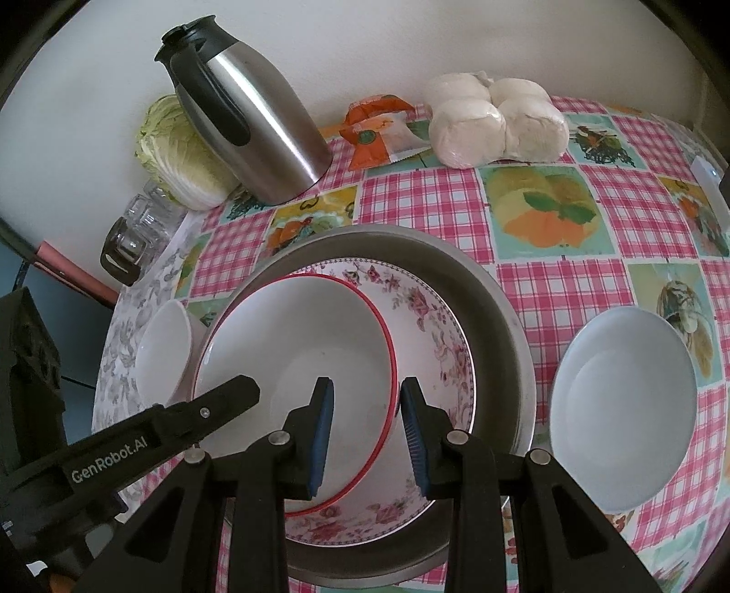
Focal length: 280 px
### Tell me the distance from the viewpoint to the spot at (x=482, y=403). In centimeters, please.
I'd say 11.9 centimeters.

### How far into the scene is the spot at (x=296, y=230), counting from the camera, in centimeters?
Depth: 29.5 centimeters.

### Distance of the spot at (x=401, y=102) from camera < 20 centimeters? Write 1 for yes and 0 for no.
0

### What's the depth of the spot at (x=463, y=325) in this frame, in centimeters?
13.9 centimeters.

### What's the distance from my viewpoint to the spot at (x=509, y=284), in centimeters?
That's 19.0 centimeters.

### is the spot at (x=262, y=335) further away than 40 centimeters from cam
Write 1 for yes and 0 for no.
0

